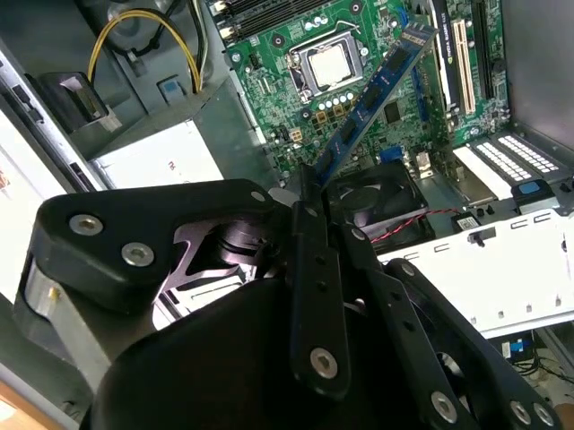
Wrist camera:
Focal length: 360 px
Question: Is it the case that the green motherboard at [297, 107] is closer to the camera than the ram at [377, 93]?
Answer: no

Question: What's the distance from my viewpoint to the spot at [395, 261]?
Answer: about 125 millimetres

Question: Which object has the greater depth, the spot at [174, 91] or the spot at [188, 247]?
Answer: the spot at [174, 91]

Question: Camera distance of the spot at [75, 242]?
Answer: about 68 millimetres

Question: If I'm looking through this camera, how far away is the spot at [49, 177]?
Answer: about 233 millimetres

